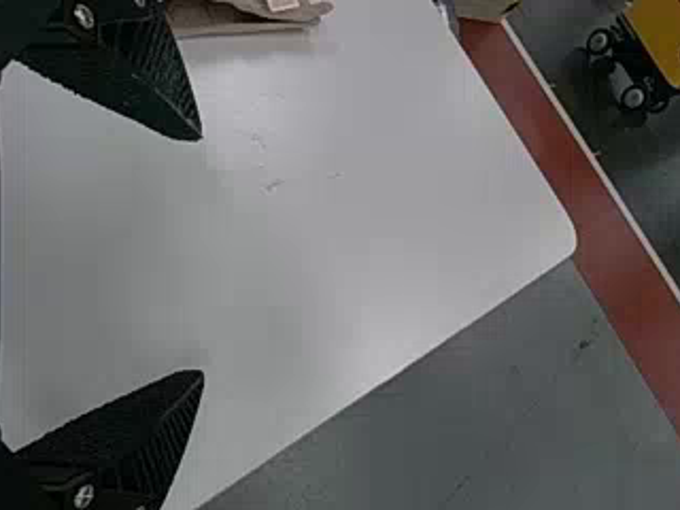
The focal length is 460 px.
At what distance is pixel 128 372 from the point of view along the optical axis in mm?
212

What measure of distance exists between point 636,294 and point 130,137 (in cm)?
260.0

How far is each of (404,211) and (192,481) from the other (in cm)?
22.4

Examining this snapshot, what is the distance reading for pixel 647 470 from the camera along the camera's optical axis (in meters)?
1.69

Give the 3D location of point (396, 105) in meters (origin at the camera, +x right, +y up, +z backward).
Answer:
(0.050, 0.131, -0.401)

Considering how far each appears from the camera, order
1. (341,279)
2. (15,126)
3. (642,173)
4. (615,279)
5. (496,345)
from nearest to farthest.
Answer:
(15,126) < (341,279) < (496,345) < (615,279) < (642,173)

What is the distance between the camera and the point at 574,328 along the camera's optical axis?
1851 mm

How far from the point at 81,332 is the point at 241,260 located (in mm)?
83

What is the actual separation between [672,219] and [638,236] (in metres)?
0.66

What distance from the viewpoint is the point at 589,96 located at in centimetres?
312.1

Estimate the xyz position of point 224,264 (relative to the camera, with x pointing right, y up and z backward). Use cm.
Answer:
(-6.2, -0.5, -25.5)

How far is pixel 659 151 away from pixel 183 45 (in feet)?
13.63

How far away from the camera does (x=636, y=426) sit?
177.9cm

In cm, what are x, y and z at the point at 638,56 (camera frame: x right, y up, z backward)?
(231.2, 154.5, -333.6)

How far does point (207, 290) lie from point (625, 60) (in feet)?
13.84

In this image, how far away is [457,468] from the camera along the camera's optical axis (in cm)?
129.4

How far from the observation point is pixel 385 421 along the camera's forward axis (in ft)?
4.12

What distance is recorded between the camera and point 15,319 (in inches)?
7.88

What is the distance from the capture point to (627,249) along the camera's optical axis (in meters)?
2.42

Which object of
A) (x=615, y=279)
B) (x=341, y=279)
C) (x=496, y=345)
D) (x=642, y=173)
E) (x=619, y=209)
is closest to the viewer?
(x=341, y=279)

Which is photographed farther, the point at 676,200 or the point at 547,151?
the point at 676,200

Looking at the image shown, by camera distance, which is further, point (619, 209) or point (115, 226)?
point (619, 209)

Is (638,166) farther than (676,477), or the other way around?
(638,166)
